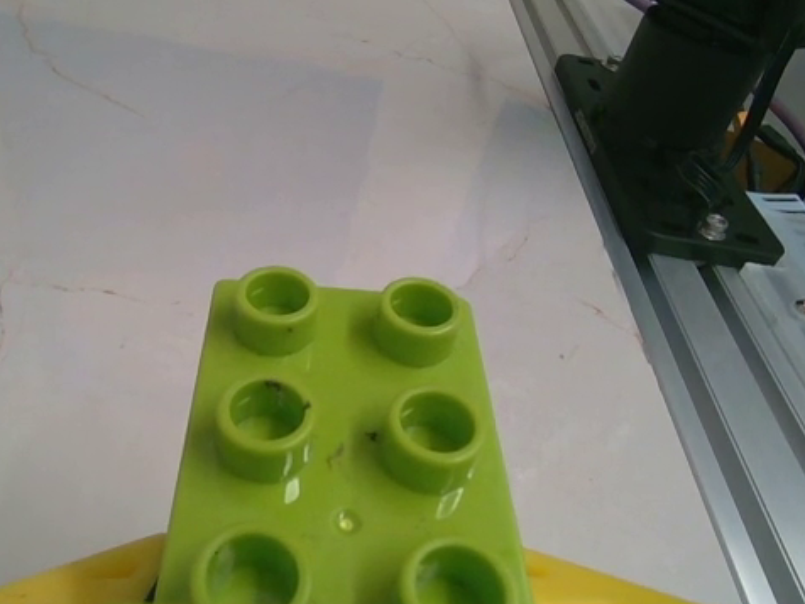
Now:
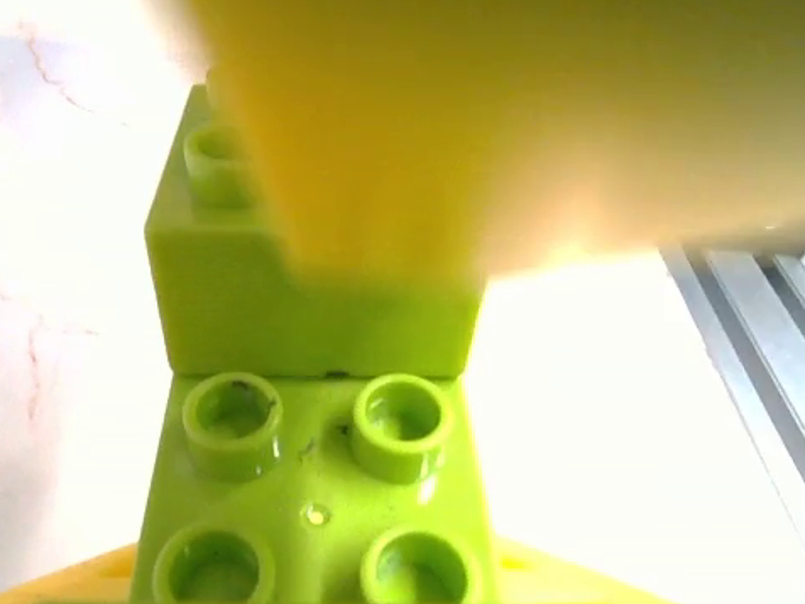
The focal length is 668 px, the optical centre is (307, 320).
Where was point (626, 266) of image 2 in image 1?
[577, 266]
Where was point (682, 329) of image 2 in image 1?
[624, 325]
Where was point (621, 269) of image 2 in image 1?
[572, 269]
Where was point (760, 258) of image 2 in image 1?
[702, 267]
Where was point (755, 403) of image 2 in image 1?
[685, 396]
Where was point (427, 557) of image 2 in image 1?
moved
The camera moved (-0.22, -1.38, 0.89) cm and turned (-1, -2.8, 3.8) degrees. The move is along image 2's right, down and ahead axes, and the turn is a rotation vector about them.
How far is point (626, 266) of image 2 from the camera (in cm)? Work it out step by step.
In image 1: (577, 266)
Lens distortion: small
With the camera's turn undone = (577, 266) rotated by (1, 2.8, -3.8) degrees = (612, 234)
Parallax in y = 234 - 266 = -32 px
Pixels from centre = 234 - 320 = -86 px
Depth = (focal length × move down - pixels from centre × move ahead) / parallax = (668 × (-1.38) - (-86) × 0.89) / (-32) = (-921.84 - (-76.54)) / (-32) = -845.3 / (-32) = 26.4 cm
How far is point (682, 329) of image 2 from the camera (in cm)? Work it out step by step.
In image 1: (624, 325)
Lens distortion: small
With the camera's turn undone = (624, 325) rotated by (1, 2.8, -3.8) degrees = (664, 291)
Parallax in y = 291 - 329 = -38 px
Pixels from centre = 291 - 320 = -29 px
Depth = (focal length × move down - pixels from centre × move ahead) / parallax = (668 × (-1.38) - (-29) × 0.89) / (-38) = (-921.84 - (-25.81)) / (-38) = -896.03 / (-38) = 23.6 cm
